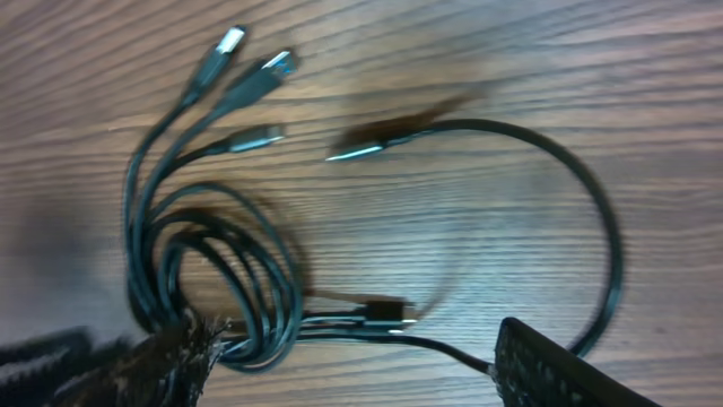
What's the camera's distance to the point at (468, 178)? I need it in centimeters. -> Roughly 17.9 centimeters
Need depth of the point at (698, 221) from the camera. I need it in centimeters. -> Roughly 16.4 centimeters
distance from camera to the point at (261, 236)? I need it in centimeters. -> Roughly 21.8 centimeters
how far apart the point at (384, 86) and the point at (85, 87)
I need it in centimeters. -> Roughly 17.2 centimeters
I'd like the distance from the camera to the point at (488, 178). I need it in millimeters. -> Roughly 177 millimeters
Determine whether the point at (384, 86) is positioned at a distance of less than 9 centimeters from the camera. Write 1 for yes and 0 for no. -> 0
